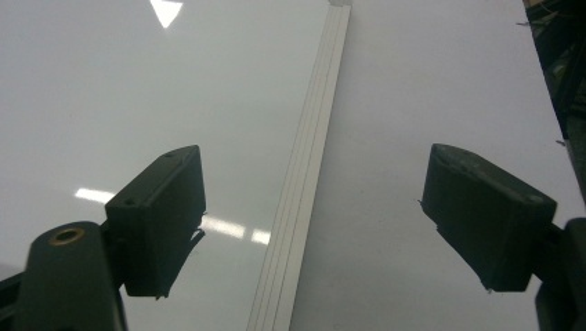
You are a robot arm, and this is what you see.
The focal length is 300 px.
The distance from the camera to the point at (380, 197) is 16.4 cm.
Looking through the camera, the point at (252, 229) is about 15.3 cm away.
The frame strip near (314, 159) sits 16.6 cm from the camera.
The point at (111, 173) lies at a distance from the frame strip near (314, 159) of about 11.4 cm.
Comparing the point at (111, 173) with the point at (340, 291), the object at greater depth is the point at (111, 173).
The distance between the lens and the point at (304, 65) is 21.6 cm.
